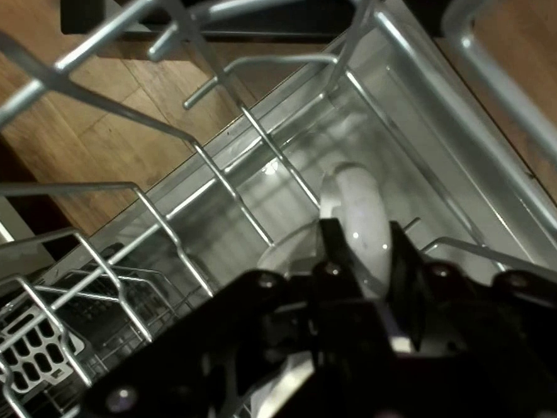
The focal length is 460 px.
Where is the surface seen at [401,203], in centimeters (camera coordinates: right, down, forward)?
(17.2, -0.8, 64.5)

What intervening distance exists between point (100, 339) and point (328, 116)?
0.394 meters

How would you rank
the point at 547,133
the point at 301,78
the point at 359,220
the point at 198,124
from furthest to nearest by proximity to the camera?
the point at 198,124
the point at 301,78
the point at 359,220
the point at 547,133

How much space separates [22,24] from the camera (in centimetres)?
83.4

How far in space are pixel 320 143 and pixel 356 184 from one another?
478 mm

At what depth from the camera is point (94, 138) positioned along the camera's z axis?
0.856m

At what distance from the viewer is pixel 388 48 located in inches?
24.12

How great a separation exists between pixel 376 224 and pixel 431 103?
512mm

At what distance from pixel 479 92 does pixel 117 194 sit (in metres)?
0.679

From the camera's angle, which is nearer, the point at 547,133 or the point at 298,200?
the point at 547,133

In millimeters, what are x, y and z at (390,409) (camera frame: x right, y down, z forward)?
(17, 31, 72)

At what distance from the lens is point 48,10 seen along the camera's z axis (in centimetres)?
82.7

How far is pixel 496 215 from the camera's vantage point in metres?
0.629

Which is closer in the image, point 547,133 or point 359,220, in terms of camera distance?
point 547,133

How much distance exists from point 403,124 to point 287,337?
558 millimetres

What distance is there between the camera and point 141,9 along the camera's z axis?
0.361 ft

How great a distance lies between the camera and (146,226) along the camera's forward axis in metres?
0.635

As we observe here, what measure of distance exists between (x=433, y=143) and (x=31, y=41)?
723 mm

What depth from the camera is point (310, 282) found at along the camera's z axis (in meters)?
0.125

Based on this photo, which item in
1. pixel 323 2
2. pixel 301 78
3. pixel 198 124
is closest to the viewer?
pixel 301 78

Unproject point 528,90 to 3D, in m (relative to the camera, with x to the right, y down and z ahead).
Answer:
(0.433, -0.204, 0.797)

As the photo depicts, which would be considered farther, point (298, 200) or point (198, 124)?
point (198, 124)

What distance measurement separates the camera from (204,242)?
66.6 cm
